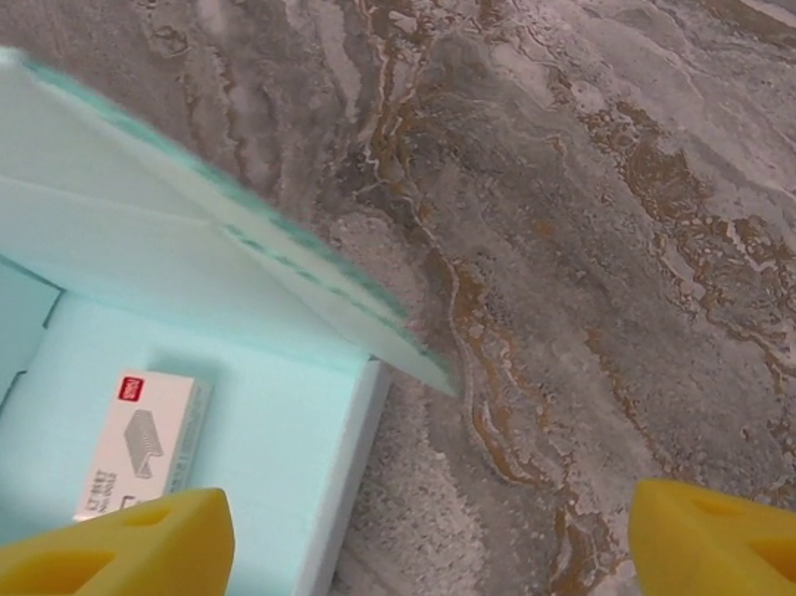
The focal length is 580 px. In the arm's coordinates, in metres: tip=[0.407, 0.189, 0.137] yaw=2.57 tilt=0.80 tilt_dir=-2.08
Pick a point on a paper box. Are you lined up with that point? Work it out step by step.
Paper box: at (125, 296)
Going straight down, the gripper lands at: (452, 509)
Offset right in the picture ≈ -0.118 m
Offset up in the picture ≈ 0.075 m
Picture right, in the arm's axes = (cos(yaw), sin(yaw)) = (cos(2.57), sin(2.57)) = (-0.841, 0.541)
Picture up, in the arm's axes = (-sin(yaw), cos(yaw)) = (-0.541, -0.841)
Move = offset right · picture right + offset up · picture up = -0.118 · (-0.841, 0.541) + 0.075 · (-0.541, -0.841) = (0.059, -0.127) m
Goal = tip + move = (0.407, 0.189) + (0.059, -0.127) = (0.466, 0.062) m
Length of the move = √(0.059² + (-0.127)²) = 0.140 m
Lined up (within 0.02 m)? 0.140 ≥ 0.02, so no
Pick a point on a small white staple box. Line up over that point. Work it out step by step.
Small white staple box: at (146, 448)
Going straight down, the gripper lands at: (452, 509)
Offset right in the picture ≈ -0.106 m
Offset up in the picture ≈ 0.021 m
Picture right, in the arm's axes = (cos(yaw), sin(yaw)) = (cos(2.57), sin(2.57)) = (-0.841, 0.541)
Picture up, in the arm's axes = (-sin(yaw), cos(yaw)) = (-0.541, -0.841)
Move = offset right · picture right + offset up · picture up = -0.106 · (-0.841, 0.541) + 0.021 · (-0.541, -0.841) = (0.078, -0.075) m
Goal = tip + move = (0.407, 0.189) + (0.078, -0.075) = (0.485, 0.114) m
Length of the move = √(0.078² + (-0.075)²) = 0.108 m
Lined up already (within 0.02 m)? 0.108 ≥ 0.02, so no
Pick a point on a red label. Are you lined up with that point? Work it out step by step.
Red label: at (130, 392)
Going straight down, the gripper lands at: (452, 509)
Offset right in the picture ≈ -0.116 m
Offset up in the picture ≈ 0.041 m
Picture right, in the arm's axes = (cos(yaw), sin(yaw)) = (cos(2.57), sin(2.57)) = (-0.841, 0.541)
Picture up, in the arm's axes = (-sin(yaw), cos(yaw)) = (-0.541, -0.841)
Move = offset right · picture right + offset up · picture up = -0.116 · (-0.841, 0.541) + 0.041 · (-0.541, -0.841) = (0.075, -0.097) m
Goal = tip + move = (0.407, 0.189) + (0.075, -0.097) = (0.482, 0.092) m
Length of the move = √(0.075² + (-0.097)²) = 0.123 m
Lined up (within 0.02 m)? 0.123 ≥ 0.02, so no
